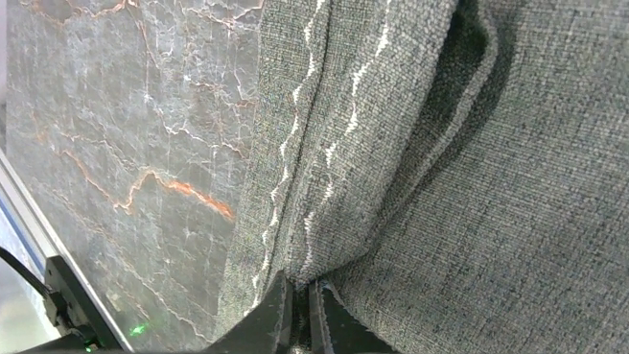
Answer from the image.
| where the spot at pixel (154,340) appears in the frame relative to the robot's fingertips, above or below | below |
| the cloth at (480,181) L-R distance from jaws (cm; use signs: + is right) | +5 |
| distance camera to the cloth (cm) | 12 |
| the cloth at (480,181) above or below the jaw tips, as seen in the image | above |
